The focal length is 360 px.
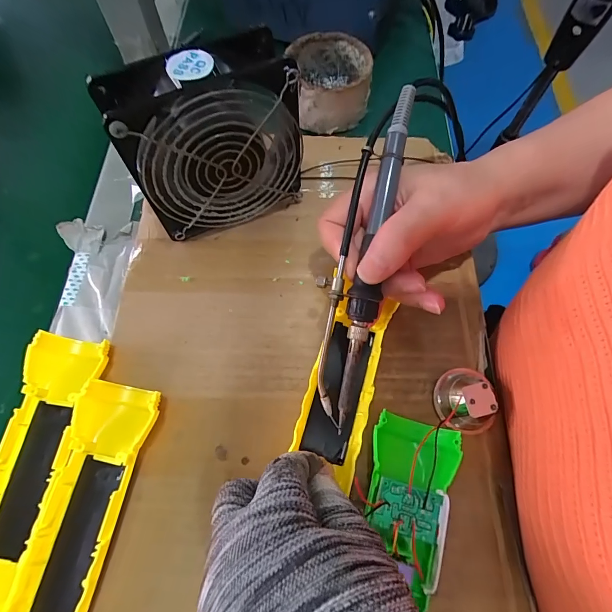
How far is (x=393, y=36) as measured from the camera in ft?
1.358

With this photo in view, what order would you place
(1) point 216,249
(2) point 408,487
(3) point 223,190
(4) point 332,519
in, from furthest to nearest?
(1) point 216,249, (3) point 223,190, (2) point 408,487, (4) point 332,519

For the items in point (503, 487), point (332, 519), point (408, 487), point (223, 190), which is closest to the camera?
point (332, 519)

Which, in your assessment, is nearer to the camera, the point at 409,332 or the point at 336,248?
the point at 336,248

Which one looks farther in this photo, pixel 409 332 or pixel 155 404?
pixel 409 332

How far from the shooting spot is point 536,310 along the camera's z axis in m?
0.219

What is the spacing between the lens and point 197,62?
21.8 centimetres

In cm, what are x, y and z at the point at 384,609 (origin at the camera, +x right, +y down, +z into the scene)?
(2.7, 10.6, 12.7)

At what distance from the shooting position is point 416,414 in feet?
0.835

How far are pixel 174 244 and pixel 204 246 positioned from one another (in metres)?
0.025

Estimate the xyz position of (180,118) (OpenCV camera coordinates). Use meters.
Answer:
(-0.074, -0.111, 0.216)

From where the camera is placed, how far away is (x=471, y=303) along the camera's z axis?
289mm

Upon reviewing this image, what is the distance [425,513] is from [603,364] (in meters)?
0.121

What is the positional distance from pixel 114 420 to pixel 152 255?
5.32 inches

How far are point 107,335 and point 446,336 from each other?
262 mm

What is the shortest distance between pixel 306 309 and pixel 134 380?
0.446 ft

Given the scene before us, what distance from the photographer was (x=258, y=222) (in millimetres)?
318

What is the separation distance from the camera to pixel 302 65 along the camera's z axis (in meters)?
0.383

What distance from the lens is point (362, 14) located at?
362mm

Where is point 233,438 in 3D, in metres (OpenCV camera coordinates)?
(-0.049, 0.090, 0.247)

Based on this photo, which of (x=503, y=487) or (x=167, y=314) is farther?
(x=167, y=314)

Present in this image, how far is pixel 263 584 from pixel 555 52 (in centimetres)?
80.2

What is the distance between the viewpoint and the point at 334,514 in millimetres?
177
